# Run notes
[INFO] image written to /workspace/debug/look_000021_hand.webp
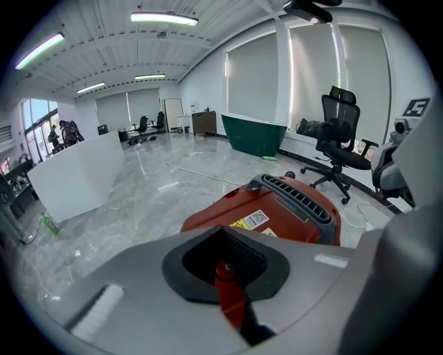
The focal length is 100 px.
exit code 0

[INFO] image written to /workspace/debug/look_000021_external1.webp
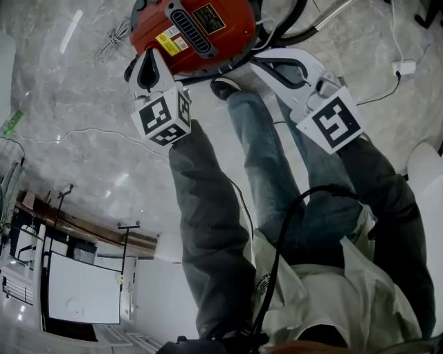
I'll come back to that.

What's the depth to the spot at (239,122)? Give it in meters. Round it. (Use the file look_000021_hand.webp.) 1.5
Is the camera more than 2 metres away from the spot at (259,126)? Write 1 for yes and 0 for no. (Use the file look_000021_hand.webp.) 0
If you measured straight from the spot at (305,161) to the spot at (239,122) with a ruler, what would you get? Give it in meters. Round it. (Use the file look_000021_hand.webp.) 1.3
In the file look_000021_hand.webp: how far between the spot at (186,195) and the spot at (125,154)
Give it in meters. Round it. 2.4
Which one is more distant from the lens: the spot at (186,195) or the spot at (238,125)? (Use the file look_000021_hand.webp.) spot at (238,125)
